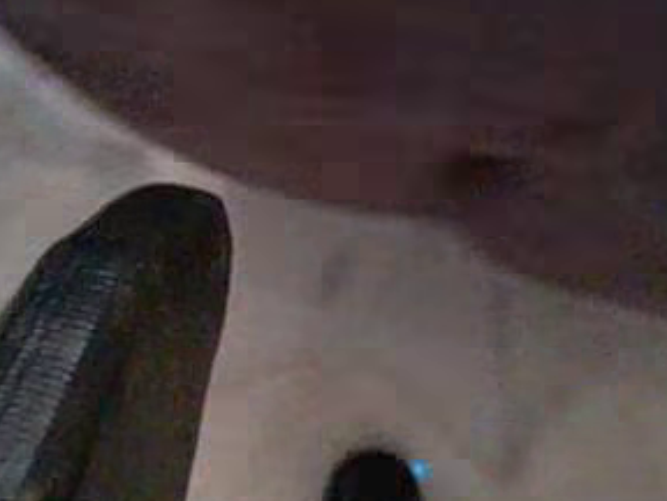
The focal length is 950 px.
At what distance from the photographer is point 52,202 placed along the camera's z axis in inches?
26.46

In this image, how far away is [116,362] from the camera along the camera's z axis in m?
0.07

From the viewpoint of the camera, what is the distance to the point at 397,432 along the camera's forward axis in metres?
0.66

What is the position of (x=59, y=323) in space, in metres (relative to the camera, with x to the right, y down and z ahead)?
(-0.020, 0.005, 0.070)

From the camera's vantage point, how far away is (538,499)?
65.0 centimetres

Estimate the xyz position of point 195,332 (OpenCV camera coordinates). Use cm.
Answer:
(-1.3, 0.8, 9.3)

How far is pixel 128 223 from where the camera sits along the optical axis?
3.28 inches

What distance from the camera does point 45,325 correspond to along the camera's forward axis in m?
0.07

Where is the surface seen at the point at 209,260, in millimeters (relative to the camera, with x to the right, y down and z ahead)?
(-13, 1, 98)

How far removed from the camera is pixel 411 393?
659 mm

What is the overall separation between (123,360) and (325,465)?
0.60 metres

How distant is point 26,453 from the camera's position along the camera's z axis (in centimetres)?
6.2

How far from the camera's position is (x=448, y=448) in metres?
0.66
